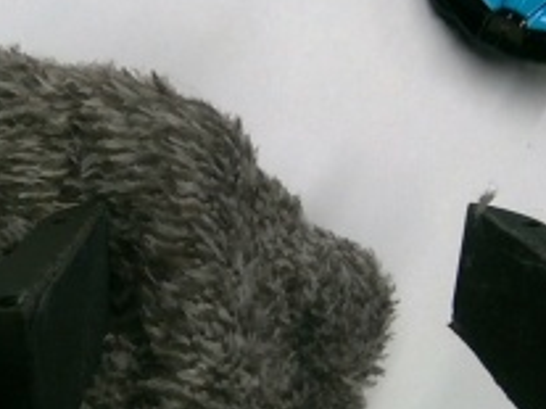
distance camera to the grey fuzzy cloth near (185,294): 90 millimetres
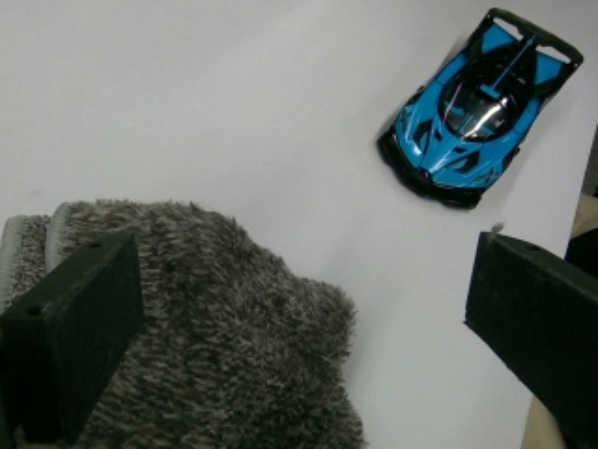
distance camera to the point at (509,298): 87 millimetres
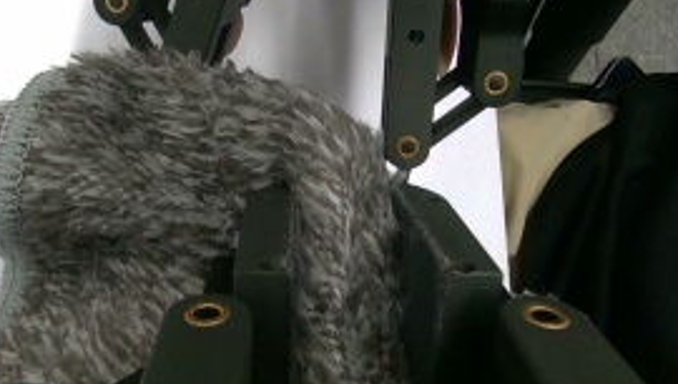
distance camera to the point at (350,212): 92 millimetres
